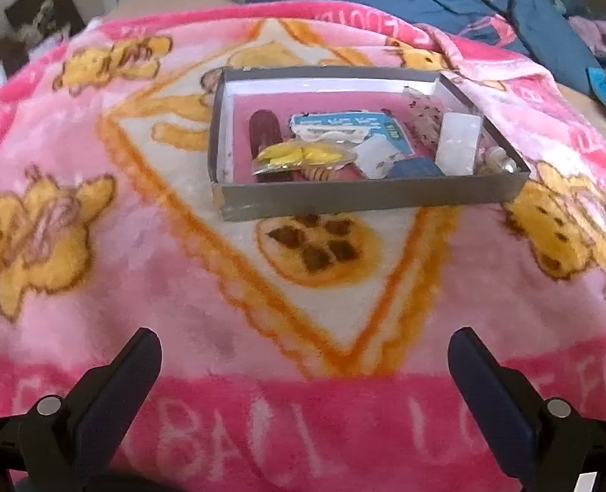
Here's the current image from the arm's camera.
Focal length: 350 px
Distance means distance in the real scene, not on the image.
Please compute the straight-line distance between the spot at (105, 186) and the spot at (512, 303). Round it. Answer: Approximately 38cm.
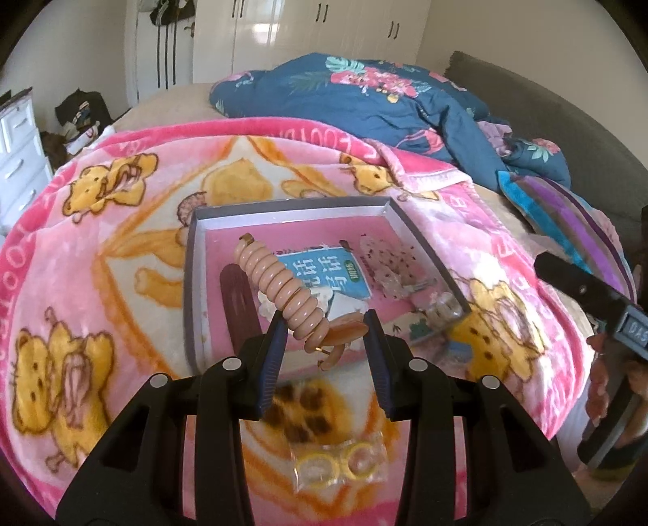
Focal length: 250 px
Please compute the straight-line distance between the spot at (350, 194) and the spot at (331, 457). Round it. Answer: Approximately 40cm.
